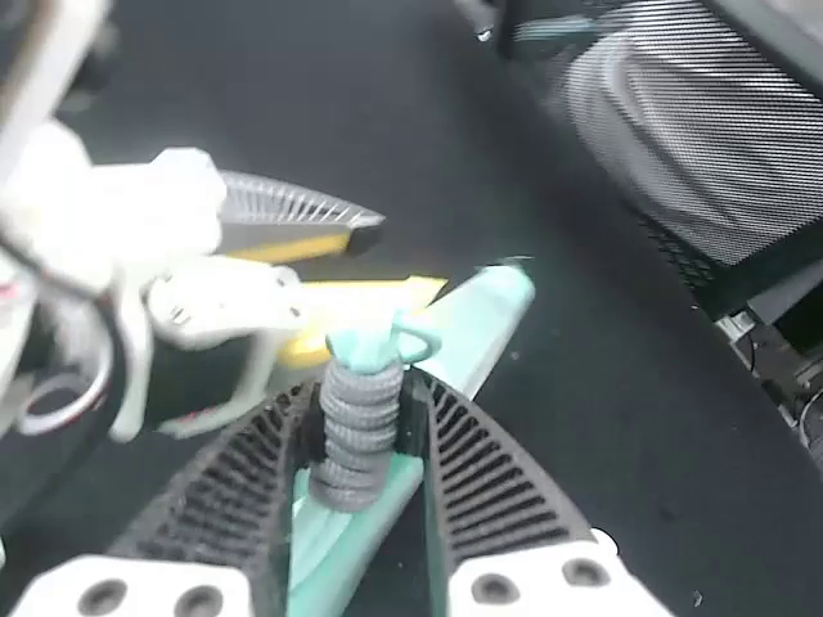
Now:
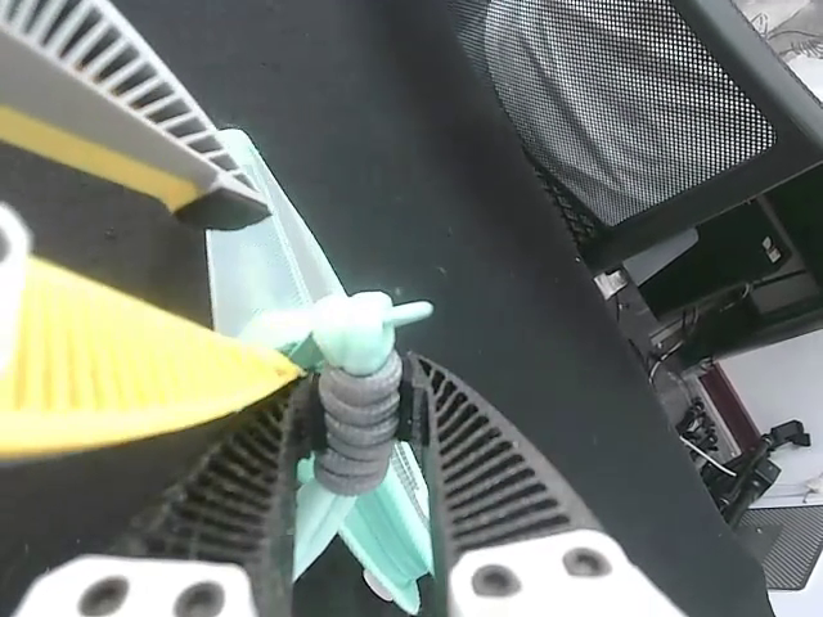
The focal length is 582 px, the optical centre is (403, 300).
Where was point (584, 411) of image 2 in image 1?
[727, 466]
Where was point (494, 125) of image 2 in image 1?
[591, 182]
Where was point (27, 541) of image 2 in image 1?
hidden
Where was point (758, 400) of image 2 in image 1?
out of view
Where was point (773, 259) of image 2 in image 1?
out of view
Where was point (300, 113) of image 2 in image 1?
[404, 199]
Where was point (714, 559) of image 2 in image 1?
out of view
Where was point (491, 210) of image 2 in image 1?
[598, 265]
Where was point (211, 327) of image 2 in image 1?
hidden
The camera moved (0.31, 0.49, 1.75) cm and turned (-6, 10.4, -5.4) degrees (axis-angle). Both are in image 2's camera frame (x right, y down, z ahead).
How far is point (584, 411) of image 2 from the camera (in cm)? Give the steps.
In image 1: (727, 466)
Lens distortion: small
With the camera's turn undone = (727, 466) rotated by (6, -10.4, 5.4) degrees = (582, 414)
Disparity in y = 414 − 411 = 3 px, too small to triangulate
Estimated depth ≈ 42.9 cm
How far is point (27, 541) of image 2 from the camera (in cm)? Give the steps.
In image 1: hidden, so can't triangulate
Estimated depth ≈ 24.1 cm
